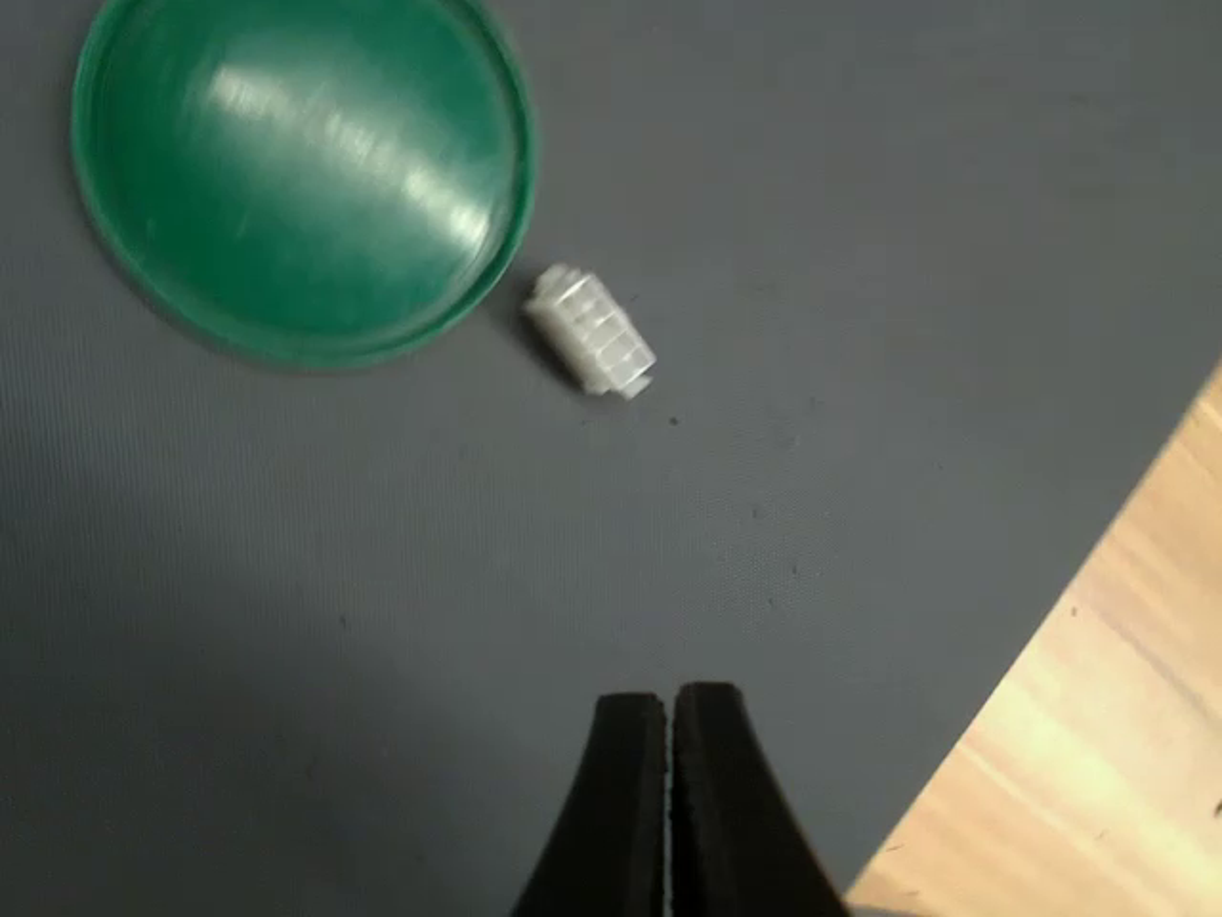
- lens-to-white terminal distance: 23 centimeters.
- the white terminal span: 3 centimeters.
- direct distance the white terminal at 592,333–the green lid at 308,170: 6 centimeters.
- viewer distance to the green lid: 23 centimeters.
